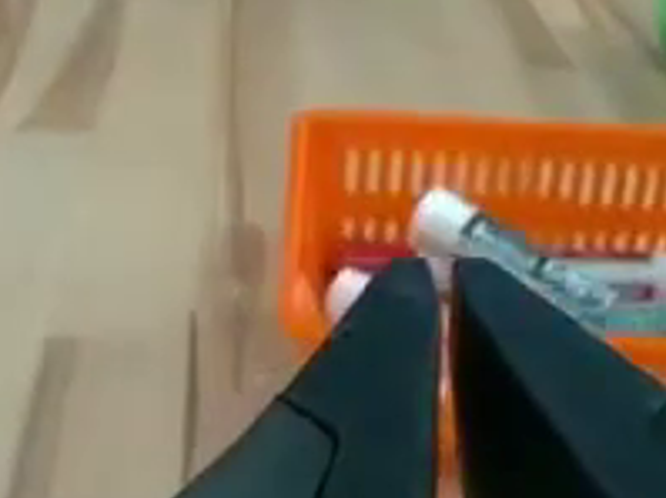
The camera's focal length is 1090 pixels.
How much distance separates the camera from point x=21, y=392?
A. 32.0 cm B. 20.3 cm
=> A.
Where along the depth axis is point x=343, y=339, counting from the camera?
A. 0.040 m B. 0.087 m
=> B.
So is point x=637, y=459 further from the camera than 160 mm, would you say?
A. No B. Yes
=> A.
